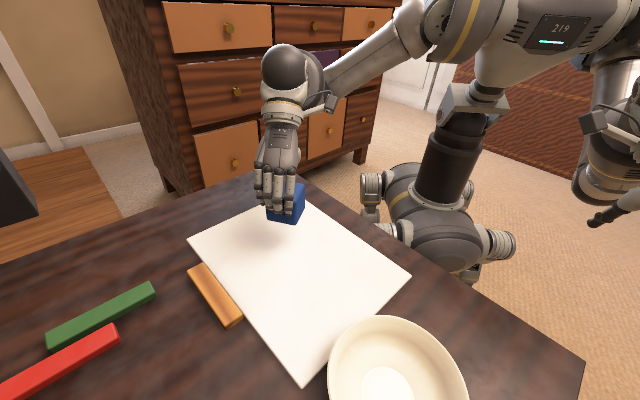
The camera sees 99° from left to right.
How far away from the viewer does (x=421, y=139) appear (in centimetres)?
282.7

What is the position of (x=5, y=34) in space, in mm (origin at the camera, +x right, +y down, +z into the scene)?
(-2181, -1148, 1912)

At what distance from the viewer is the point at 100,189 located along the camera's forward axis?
72.55 inches

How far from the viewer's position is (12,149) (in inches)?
80.36

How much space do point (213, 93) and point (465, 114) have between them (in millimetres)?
954

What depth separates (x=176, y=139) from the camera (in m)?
1.206

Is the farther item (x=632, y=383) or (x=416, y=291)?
(x=632, y=383)

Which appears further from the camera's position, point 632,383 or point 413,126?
point 413,126

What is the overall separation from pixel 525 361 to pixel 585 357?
1.193 m

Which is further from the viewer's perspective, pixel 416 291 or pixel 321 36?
pixel 321 36

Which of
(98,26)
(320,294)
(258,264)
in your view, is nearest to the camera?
(320,294)

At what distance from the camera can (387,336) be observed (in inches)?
14.86

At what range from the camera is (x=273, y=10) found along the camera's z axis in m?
1.166

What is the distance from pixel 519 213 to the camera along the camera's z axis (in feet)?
6.285

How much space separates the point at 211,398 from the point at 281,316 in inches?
4.99

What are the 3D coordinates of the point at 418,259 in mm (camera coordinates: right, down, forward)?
(188, 114, 527)

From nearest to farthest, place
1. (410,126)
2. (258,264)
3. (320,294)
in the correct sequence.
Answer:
(320,294)
(258,264)
(410,126)

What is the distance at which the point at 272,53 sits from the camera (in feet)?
1.318

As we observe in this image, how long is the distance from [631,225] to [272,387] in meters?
2.672

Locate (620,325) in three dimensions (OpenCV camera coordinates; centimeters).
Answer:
(138.7, 57.9, 127.3)

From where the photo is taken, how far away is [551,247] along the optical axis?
1662 millimetres

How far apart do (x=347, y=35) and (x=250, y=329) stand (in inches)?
61.79

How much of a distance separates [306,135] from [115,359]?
1434 mm
